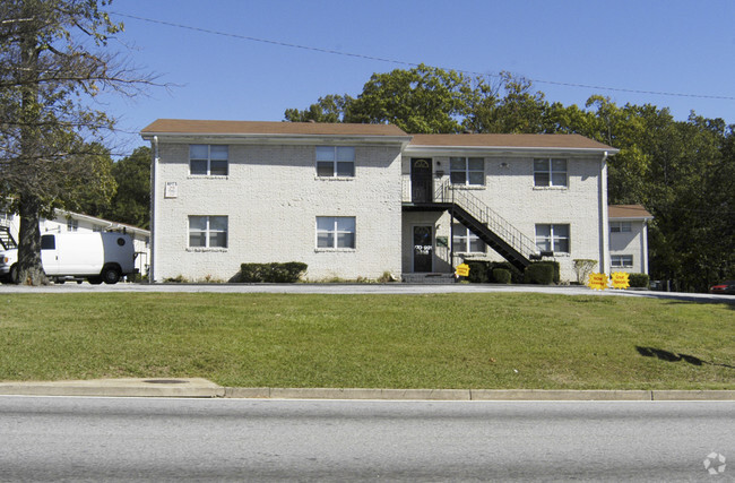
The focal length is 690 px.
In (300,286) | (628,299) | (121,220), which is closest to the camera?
(628,299)

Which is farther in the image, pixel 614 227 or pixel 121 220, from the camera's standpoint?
pixel 121 220

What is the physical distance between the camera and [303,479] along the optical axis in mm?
5715

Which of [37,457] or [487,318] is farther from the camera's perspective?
[487,318]

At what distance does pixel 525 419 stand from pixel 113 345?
7518mm

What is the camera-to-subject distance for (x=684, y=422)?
8.43m

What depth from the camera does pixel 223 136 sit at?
2784 cm

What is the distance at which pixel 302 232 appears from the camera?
2833 cm

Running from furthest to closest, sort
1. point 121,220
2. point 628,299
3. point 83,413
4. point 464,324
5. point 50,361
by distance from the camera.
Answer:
point 121,220 > point 628,299 > point 464,324 > point 50,361 > point 83,413

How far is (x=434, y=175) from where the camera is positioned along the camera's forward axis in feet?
101

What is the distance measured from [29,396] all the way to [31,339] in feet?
10.8

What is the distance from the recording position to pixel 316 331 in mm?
14000

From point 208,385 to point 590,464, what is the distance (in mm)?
5904

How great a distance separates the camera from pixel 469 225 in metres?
29.5

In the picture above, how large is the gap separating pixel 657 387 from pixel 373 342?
5087 millimetres

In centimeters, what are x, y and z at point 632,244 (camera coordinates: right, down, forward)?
(1509, 19, 3922)

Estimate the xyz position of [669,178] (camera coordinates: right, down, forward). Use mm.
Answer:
(24613, -5153, 56094)

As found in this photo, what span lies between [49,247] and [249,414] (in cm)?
2291

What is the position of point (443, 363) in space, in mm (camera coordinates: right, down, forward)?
(1337, 2140, 12078)

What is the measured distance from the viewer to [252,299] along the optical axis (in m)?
18.1

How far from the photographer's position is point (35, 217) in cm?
2361

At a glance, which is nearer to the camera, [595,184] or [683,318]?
[683,318]

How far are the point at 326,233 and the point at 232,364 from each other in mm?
17169
